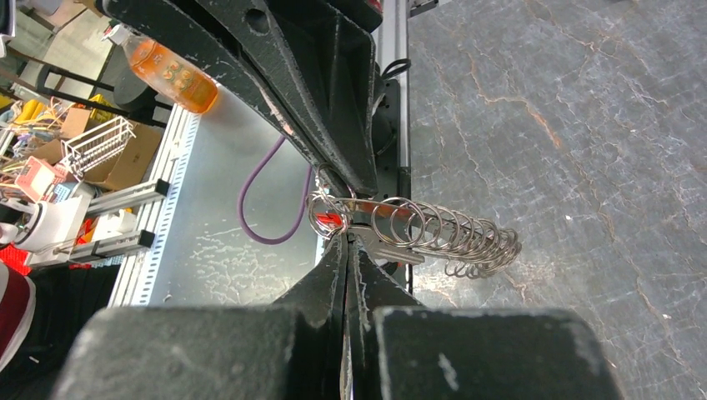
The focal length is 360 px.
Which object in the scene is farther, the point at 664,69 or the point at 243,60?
the point at 664,69

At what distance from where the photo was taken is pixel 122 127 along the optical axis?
2.394m

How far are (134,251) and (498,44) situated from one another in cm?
70.3

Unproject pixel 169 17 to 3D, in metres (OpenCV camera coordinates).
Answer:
(-0.066, -0.067, 0.129)

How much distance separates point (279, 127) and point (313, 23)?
0.164ft

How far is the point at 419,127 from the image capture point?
0.478 meters

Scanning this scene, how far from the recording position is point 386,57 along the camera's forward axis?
0.562 metres

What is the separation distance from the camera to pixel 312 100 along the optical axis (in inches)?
5.60

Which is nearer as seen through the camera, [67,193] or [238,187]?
[238,187]

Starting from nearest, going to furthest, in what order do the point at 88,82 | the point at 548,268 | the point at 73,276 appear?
the point at 548,268
the point at 73,276
the point at 88,82

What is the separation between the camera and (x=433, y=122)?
1.543 ft

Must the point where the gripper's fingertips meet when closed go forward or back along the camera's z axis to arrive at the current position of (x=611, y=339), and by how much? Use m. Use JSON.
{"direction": "forward", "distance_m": 0.145}

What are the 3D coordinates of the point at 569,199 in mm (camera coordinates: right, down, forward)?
(214, -2, 352)

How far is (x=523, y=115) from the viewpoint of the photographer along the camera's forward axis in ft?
1.351

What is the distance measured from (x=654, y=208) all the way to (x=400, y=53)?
0.383m

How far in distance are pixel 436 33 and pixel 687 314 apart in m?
0.441

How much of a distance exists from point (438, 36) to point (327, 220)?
460mm

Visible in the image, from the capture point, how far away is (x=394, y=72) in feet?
1.708

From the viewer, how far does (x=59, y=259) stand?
0.753 m

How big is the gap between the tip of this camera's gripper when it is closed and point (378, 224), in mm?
17

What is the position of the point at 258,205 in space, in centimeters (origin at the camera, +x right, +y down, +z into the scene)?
(-14.7, 0.7, 56.8)

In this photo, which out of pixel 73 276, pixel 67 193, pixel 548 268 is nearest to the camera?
pixel 548 268

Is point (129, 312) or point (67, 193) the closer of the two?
point (129, 312)

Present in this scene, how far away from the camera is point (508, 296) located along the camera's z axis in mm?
345

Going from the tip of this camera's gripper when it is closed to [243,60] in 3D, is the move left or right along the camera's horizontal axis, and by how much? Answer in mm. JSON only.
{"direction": "left", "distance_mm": 40}

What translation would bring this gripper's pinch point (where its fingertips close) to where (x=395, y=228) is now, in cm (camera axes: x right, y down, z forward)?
(2.1, -0.4, 1.3)

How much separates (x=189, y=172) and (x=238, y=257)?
258 mm
